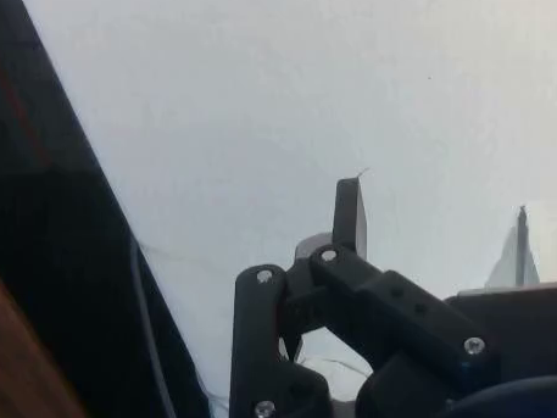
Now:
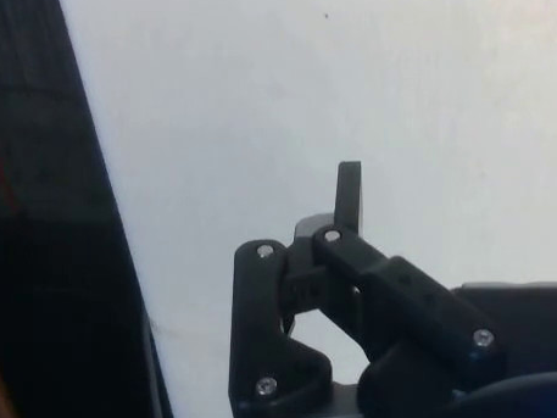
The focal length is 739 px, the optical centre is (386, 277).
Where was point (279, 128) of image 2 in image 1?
[225, 49]
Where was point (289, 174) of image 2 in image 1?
[243, 94]
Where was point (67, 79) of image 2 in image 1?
hidden
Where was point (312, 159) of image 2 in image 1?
[262, 76]
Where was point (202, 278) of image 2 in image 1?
[182, 204]
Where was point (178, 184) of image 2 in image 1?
[141, 114]
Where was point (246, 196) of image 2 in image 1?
[207, 120]
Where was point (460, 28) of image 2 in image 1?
out of view
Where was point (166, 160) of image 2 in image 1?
[125, 91]
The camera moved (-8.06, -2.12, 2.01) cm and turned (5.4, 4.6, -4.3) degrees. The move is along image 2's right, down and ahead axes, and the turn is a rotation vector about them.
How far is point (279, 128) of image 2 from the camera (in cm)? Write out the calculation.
In image 1: (225, 49)
Lens distortion: small
Corrected for the turn = (225, 49) rotated by (-5.4, -4.6, 4.3) degrees = (182, 106)
Disparity in x = 182 - 279 = -97 px
Pixels from centre = 182 - 386 = -204 px
Depth = (focal length * move right - pixels from centre * move ahead) / disparity = (739 * (-8.06) - (-204) * 2.01) / (-97) = (-5956.34 - (-410.04)) / (-97) = -5546.3 / (-97) = 57.2 cm
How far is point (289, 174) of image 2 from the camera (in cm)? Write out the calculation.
In image 1: (243, 94)
Lens distortion: small
Corrected for the turn = (243, 94) rotated by (-5.4, -4.6, 4.3) degrees = (195, 151)
Disparity in x = 195 - 289 = -94 px
Pixels from centre = 195 - 386 = -191 px
Depth = (focal length * move right - pixels from centre * move ahead) / disparity = (739 * (-8.06) - (-191) * 2.01) / (-94) = (-5956.34 - (-383.91)) / (-94) = -5572.43 / (-94) = 59.3 cm
